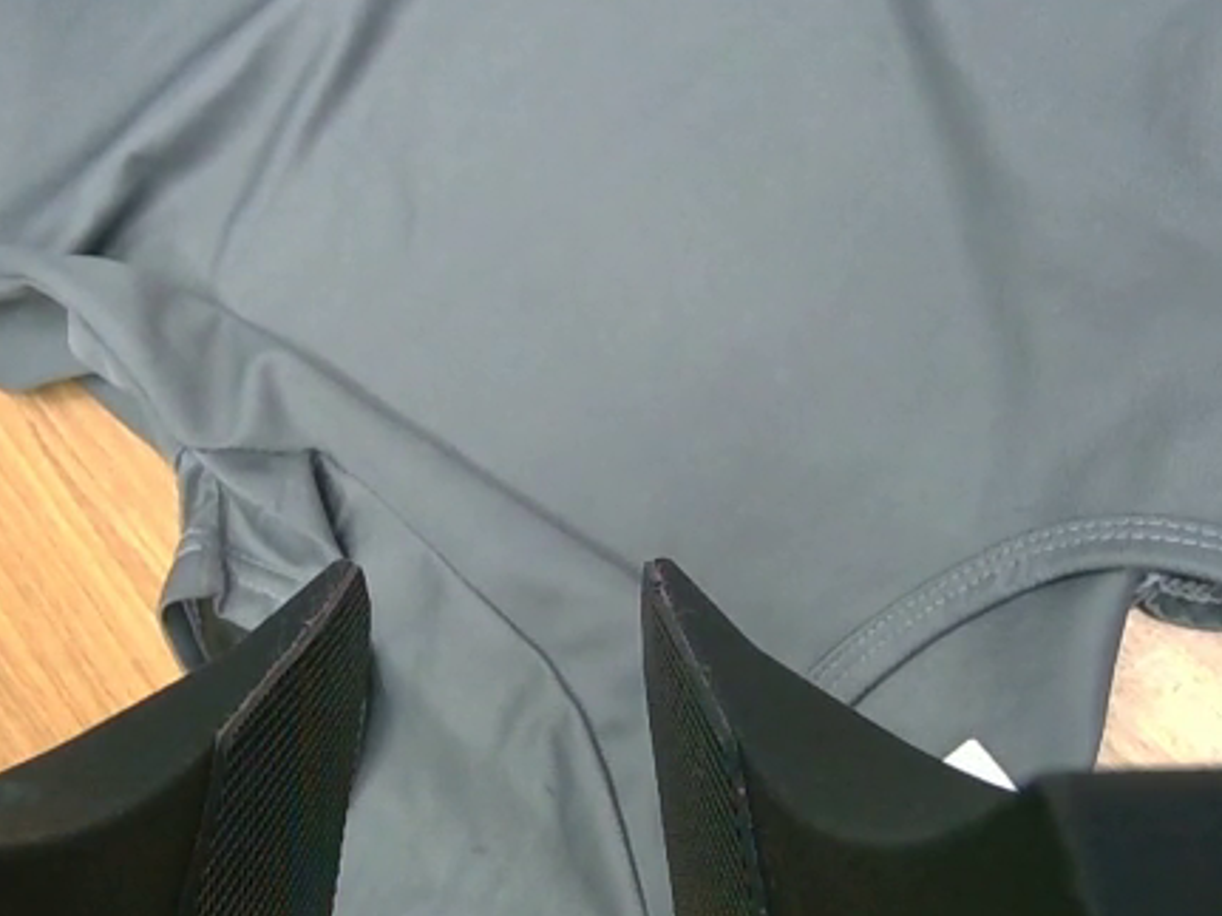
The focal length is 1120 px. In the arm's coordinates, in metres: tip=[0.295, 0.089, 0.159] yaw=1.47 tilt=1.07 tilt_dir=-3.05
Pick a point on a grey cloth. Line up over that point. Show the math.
Grey cloth: at (829, 180)
Where the gripper would land: (707, 605)
Offset right in the image ≈ 0.036 m
Offset up in the image ≈ 0.107 m
Image right, in the arm's axes = (cos(yaw), sin(yaw)) = (cos(1.47), sin(1.47)) = (0.101, 0.995)
Image up, in the arm's axes = (-sin(yaw), cos(yaw)) = (-0.995, 0.101)
Move = offset right × image right + offset up × image up = 0.036 × (0.101, 0.995) + 0.107 × (-0.995, 0.101) = (-0.103, 0.047) m
New position = tip + move = (0.295, 0.089) + (-0.103, 0.047) = (0.192, 0.136) m
Length of the move = √((-0.103)² + 0.047²) = 0.113 m
Lined up to begin with (within 0.02 m)? 0.113 ≥ 0.02, so no
